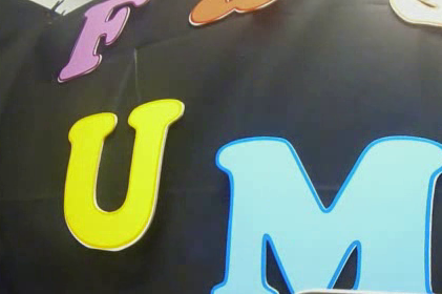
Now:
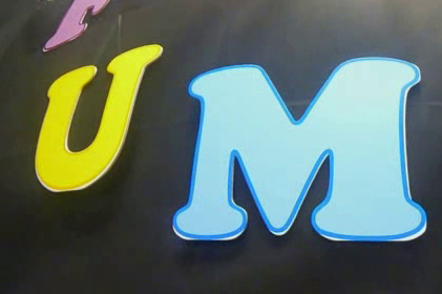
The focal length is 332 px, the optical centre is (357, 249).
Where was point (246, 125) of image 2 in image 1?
[276, 208]
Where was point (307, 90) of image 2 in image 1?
[336, 173]
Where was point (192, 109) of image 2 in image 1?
[221, 182]
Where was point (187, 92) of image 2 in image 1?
[214, 163]
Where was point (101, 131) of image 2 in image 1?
[130, 193]
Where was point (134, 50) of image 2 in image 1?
[155, 104]
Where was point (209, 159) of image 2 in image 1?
[242, 240]
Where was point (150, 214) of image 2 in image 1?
[187, 281]
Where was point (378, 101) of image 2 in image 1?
[406, 190]
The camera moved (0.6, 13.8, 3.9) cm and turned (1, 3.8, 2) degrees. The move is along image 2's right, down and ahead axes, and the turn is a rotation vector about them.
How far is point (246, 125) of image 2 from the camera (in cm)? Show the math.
Same point in image 1: (276, 208)
Lens distortion: too large to triangulate
Depth by eye ~ 40.9 cm
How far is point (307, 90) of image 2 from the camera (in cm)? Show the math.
Same point in image 1: (336, 173)
Lens distortion: too large to triangulate
Depth by eye ~ 41.0 cm
